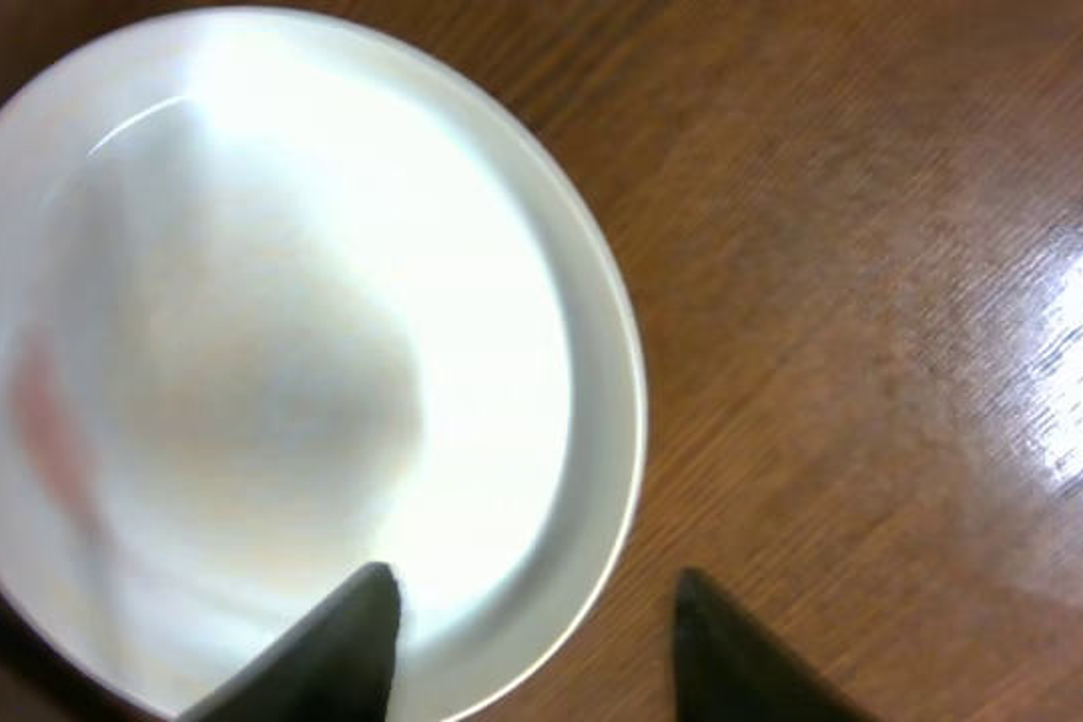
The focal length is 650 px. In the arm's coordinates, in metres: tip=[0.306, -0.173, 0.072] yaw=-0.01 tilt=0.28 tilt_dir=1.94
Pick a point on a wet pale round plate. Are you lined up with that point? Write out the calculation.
Wet pale round plate: at (283, 237)
Going straight down, the gripper lands at: (562, 437)
Offset right in the image ≈ -0.076 m
Offset up in the image ≈ 0.052 m
Image right, in the arm's axes = (cos(yaw), sin(yaw)) = (cos(-0.01), sin(-0.01)) = (1.000, -0.010)
Image up, in the arm's axes = (-sin(yaw), cos(yaw)) = (0.010, 1.000)
Move = offset right × image right + offset up × image up = -0.076 × (1.000, -0.010) + 0.052 × (0.010, 1.000) = (-0.075, 0.053) m
New position = tip + move = (0.306, -0.173) + (-0.075, 0.053) = (0.231, -0.120) m
Length of the move = √((-0.075)² + 0.053²) = 0.092 m
Lined up (within 0.02 m)? 0.092 ≥ 0.02, so no
